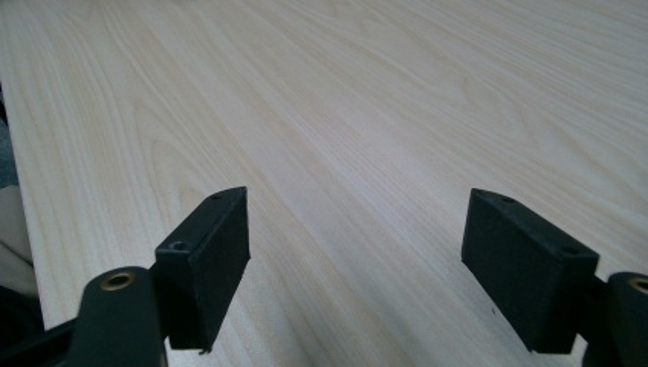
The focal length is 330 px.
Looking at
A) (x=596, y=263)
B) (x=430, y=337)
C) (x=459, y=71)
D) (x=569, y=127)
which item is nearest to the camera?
(x=596, y=263)

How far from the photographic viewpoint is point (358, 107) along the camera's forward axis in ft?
0.655

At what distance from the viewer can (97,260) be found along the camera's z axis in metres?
0.143

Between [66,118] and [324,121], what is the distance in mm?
159

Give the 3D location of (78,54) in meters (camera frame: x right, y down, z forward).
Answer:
(-0.184, -0.097, 0.247)

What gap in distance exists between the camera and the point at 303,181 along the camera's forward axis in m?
0.167

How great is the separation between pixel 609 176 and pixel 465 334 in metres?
0.114

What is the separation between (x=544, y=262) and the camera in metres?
0.068

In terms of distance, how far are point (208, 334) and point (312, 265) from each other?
71 mm

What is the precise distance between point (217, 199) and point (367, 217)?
81mm

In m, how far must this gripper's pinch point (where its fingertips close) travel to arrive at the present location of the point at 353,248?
0.038

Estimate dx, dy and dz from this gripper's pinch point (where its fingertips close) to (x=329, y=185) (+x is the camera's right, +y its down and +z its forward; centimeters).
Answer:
(-0.6, -0.5, 5.2)

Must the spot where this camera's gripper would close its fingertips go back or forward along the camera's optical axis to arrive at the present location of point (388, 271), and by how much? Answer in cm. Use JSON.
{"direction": "forward", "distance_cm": 2.4}

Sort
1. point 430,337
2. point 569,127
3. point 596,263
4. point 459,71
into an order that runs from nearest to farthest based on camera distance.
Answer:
point 596,263
point 430,337
point 569,127
point 459,71

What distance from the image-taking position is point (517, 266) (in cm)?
7.7

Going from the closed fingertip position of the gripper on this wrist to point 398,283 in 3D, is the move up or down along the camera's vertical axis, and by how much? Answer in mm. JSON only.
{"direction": "down", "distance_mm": 34}

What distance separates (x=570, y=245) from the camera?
6.8 centimetres

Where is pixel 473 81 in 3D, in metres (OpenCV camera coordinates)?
(0.096, -0.065, 0.212)

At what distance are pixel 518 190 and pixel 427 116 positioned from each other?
64 mm

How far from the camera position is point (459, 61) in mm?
226

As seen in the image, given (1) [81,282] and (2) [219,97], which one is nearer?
(1) [81,282]

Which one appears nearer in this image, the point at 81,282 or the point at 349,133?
the point at 81,282

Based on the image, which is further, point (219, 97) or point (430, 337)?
point (219, 97)

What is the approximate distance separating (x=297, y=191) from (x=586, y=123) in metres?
0.167

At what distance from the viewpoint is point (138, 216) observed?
0.516 feet

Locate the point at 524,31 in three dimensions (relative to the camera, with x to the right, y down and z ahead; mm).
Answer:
(151, -114, 248)

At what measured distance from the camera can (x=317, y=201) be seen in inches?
6.27
